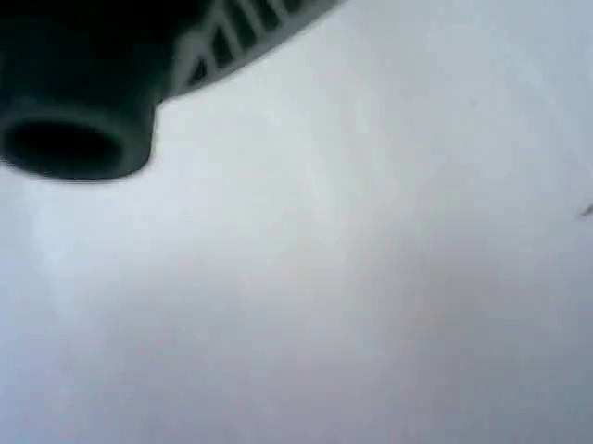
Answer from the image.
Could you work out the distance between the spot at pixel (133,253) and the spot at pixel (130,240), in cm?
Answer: 0.7 cm
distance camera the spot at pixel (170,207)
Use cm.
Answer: 19.5 cm
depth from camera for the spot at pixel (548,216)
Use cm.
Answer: 18.7 cm
